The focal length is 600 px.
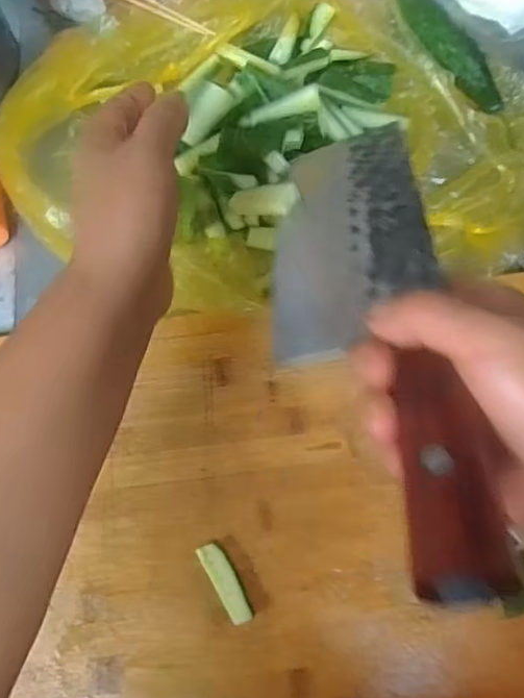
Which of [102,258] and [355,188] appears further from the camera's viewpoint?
[355,188]

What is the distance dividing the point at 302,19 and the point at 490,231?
245mm

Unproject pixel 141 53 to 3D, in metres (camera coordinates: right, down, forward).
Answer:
(-0.095, -0.231, 0.460)

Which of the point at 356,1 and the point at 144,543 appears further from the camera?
the point at 356,1

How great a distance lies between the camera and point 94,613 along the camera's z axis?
0.39 meters

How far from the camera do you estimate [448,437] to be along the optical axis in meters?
0.20

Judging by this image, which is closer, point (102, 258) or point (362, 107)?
point (102, 258)

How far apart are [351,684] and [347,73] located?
1.483ft

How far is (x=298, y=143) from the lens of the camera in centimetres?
45.4

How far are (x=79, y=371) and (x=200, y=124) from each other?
0.28 m

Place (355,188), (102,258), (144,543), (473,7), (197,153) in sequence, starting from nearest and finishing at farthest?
(102,258) → (355,188) → (144,543) → (197,153) → (473,7)

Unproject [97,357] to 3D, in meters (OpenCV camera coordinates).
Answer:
(-0.071, 0.004, 0.260)

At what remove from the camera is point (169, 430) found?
0.41 meters

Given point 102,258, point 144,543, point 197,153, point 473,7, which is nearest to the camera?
point 102,258

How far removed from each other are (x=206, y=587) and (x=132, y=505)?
71mm

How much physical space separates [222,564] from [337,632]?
0.272 ft

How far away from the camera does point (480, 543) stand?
18.3 centimetres

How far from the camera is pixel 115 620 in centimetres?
38.7

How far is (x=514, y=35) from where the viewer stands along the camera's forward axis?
506 mm

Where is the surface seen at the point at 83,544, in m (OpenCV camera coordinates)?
(-0.116, 0.127, 0.396)

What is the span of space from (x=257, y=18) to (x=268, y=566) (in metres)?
0.41

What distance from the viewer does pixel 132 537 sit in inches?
15.61

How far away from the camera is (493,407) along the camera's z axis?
21.3 cm
